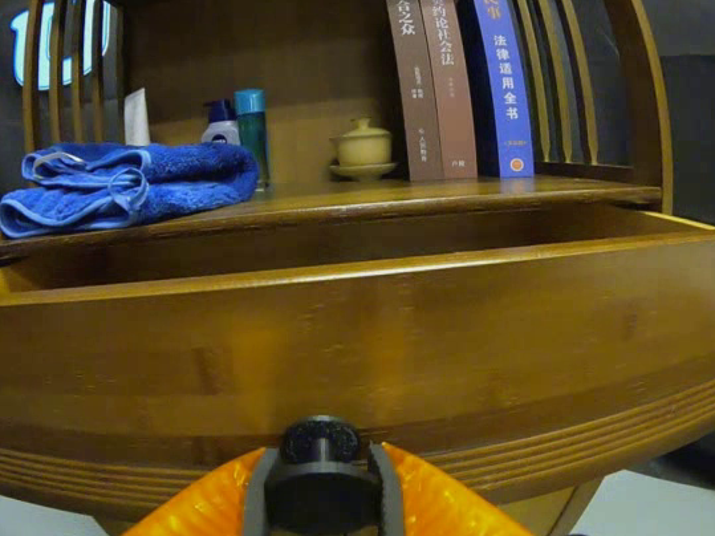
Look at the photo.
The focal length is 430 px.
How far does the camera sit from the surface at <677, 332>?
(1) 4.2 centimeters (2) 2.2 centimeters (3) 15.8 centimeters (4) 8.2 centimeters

3

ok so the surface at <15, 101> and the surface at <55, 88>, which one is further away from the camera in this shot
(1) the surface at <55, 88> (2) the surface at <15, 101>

2

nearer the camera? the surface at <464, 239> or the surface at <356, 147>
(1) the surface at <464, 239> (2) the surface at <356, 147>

1

